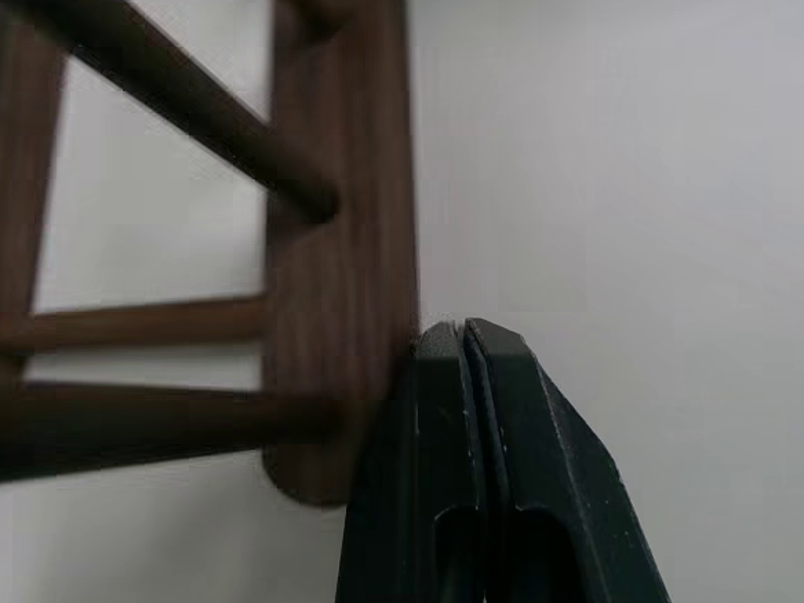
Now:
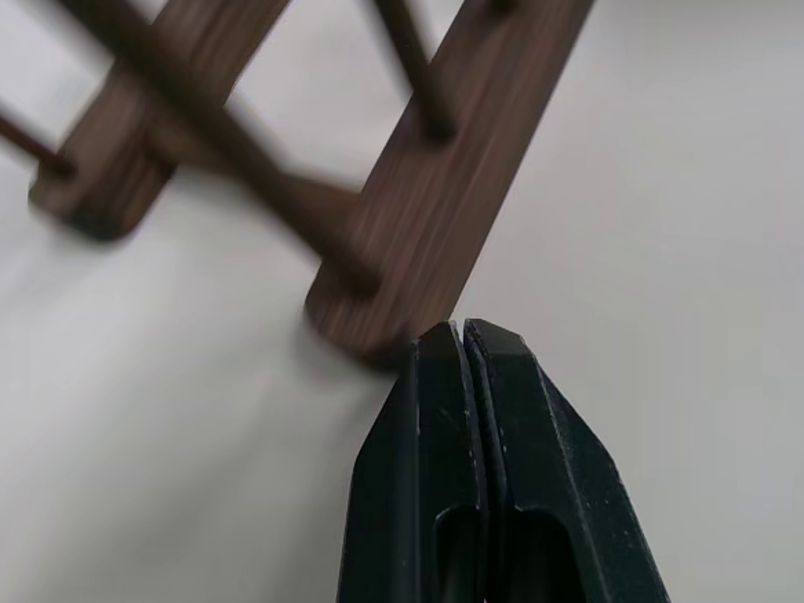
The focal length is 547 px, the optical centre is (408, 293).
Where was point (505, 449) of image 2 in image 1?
on the gripper
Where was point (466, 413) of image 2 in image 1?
on the gripper
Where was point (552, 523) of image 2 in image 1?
on the gripper
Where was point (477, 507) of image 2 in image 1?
on the gripper
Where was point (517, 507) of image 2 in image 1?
on the gripper
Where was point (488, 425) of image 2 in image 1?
on the gripper
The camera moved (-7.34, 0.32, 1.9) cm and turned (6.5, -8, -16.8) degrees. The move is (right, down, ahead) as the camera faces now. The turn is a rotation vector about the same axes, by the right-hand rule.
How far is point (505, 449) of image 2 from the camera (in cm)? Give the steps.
In image 1: it moves with the camera, so can't triangulate
Depth by eye ≈ 6.4 cm
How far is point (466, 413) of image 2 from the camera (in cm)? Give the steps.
In image 1: it moves with the camera, so can't triangulate
Depth by eye ≈ 6.8 cm
